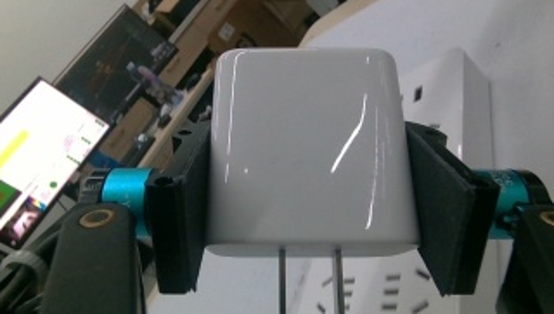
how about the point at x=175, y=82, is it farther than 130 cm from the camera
yes
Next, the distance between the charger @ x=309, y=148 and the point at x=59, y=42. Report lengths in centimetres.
330.7 cm
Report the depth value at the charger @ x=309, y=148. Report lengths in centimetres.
9.0 cm
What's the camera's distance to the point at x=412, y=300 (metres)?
0.151 m
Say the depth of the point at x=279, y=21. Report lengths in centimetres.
274.8 cm
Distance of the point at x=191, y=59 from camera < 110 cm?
no
